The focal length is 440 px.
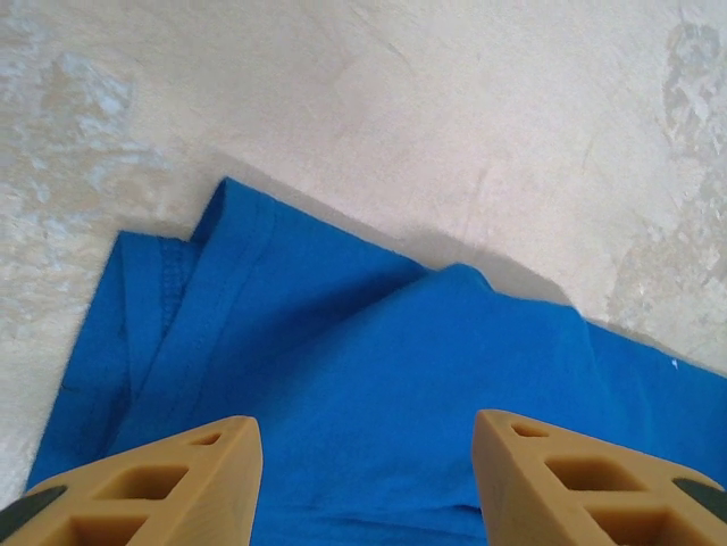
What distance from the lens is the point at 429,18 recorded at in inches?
7.42

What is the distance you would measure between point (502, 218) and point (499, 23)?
0.299 feet

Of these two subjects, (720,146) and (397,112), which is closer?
(397,112)

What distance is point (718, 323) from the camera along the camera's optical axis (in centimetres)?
32.5

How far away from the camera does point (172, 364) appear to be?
0.156m

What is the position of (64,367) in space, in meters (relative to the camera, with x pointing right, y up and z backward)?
(-0.097, -0.032, -0.144)

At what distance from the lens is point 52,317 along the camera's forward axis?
0.462 feet

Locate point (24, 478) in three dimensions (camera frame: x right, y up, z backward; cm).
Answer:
(-10.9, -6.8, -14.3)

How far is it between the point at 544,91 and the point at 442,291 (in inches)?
4.80

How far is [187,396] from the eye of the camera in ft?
0.520

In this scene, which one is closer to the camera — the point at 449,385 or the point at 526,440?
the point at 526,440

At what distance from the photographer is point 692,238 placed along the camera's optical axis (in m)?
0.297

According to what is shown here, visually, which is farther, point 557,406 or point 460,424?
point 557,406

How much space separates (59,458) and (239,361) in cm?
6.5

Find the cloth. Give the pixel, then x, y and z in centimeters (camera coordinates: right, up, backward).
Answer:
[375, 364], at (0.7, -3.8, -17.7)

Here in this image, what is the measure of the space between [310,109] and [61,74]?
0.081m

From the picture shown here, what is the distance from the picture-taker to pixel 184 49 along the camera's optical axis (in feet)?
0.487

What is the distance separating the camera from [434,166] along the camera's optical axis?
19.8 centimetres
